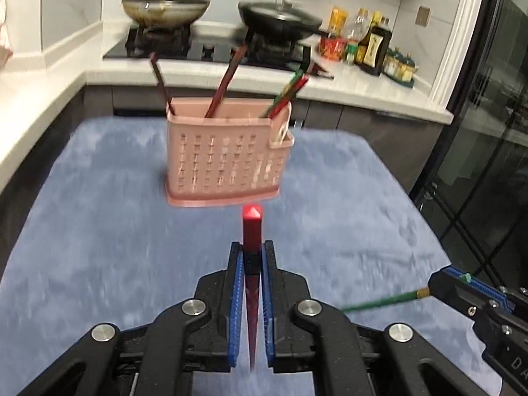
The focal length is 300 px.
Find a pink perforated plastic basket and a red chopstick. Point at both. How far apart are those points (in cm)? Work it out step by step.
Pink perforated plastic basket: at (225, 159), depth ~ 40.8 cm
Red chopstick: at (289, 95), depth ~ 37.4 cm
Gap in the image plane ~ 11.7 cm
Depth gap = 40.8 - 37.4 = 3.4 cm
Distance = sqrt(gap in the image plane**2 + depth gap**2) = sqrt(11.7**2 + 3.4**2) = 12.2 cm
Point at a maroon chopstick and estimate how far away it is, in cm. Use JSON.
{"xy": [239, 54], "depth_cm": 39.1}
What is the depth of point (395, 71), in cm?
118.1
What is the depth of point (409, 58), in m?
1.119
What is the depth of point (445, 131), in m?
1.046
